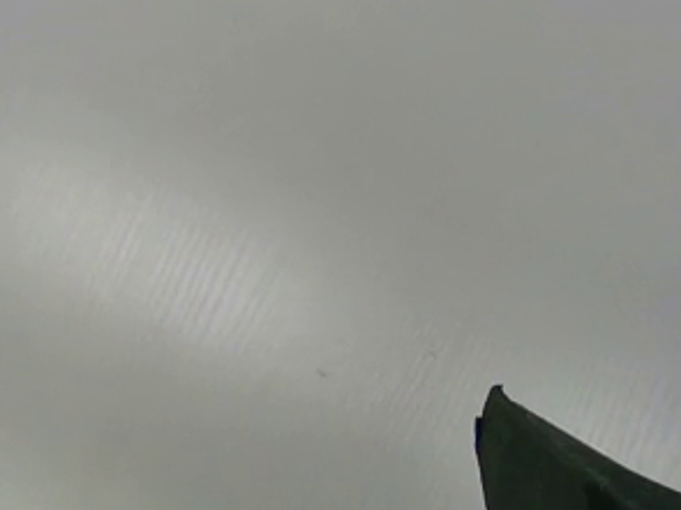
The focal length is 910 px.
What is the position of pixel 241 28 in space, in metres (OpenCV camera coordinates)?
(-0.056, -0.126, 0.512)

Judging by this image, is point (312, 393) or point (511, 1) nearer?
point (312, 393)

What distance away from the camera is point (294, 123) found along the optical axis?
49.7 centimetres

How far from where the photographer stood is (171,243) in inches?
19.33

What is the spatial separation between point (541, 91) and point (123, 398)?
0.27 metres

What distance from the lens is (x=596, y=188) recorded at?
0.47 meters

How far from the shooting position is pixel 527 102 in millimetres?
486

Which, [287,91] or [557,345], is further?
[287,91]

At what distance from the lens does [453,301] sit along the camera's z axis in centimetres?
46.9

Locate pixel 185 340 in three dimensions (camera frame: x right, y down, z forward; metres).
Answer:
(-0.083, 0.046, 0.479)

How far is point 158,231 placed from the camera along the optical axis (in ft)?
1.62

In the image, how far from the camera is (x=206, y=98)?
506 millimetres

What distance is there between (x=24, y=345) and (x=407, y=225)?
220 millimetres

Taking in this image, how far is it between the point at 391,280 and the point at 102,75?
204mm

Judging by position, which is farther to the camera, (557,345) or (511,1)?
(511,1)

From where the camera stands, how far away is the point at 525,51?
49.1 centimetres

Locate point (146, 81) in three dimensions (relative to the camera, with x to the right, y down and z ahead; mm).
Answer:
(-111, -98, 512)

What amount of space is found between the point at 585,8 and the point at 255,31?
0.18 m

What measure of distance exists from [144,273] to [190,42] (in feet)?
0.44

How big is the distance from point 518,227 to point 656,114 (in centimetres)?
9.0

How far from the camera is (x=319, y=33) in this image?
0.51 metres
